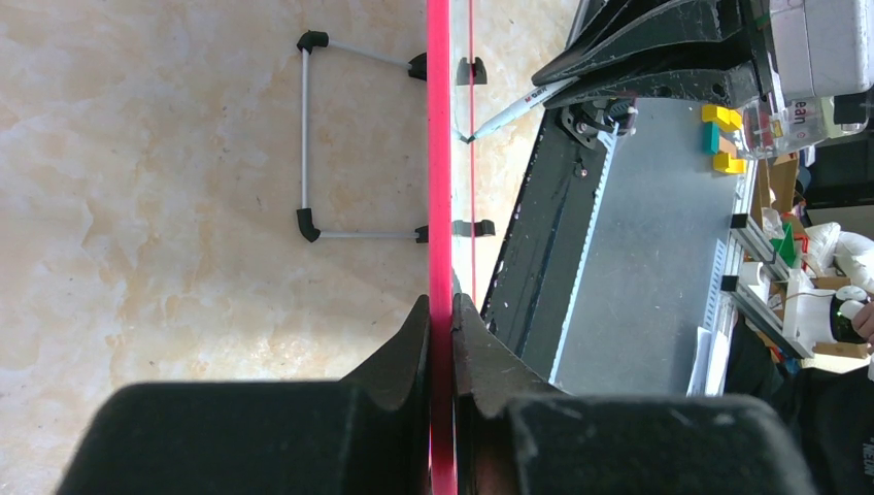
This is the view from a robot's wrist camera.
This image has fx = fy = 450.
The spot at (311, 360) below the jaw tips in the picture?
Yes.

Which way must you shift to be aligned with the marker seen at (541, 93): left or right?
The marker seen at (541, 93)? right.

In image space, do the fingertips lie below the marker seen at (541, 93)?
Yes.

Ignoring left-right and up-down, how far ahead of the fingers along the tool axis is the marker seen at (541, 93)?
I'd say 0.176 meters.

